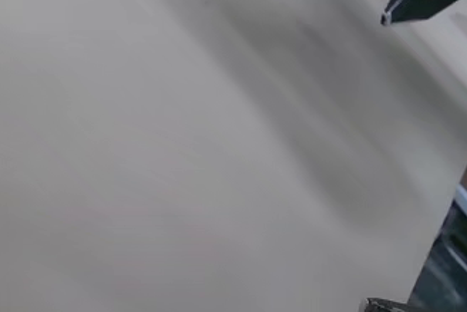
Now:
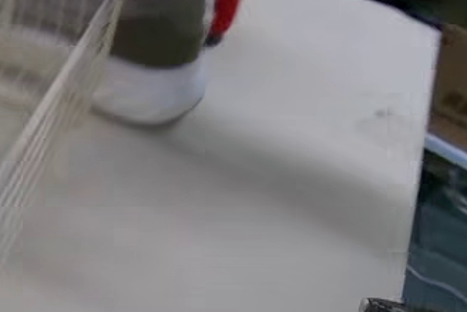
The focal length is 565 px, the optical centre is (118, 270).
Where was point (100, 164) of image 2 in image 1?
out of view
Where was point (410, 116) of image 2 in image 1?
out of view
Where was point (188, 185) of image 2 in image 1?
out of view
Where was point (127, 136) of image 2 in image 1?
out of view
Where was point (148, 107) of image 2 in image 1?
out of view
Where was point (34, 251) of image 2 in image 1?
out of view
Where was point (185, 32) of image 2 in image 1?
out of view
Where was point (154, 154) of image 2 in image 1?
out of view
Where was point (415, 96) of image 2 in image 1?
out of view
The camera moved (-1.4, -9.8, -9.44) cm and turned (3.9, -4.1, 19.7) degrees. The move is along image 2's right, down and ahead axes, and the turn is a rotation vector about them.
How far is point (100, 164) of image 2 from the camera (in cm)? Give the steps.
Same point in image 1: out of view, so can't triangulate
Depth ≈ 35.0 cm
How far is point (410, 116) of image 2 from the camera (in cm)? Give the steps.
Same point in image 1: out of view, so can't triangulate
Depth ≈ 50.8 cm
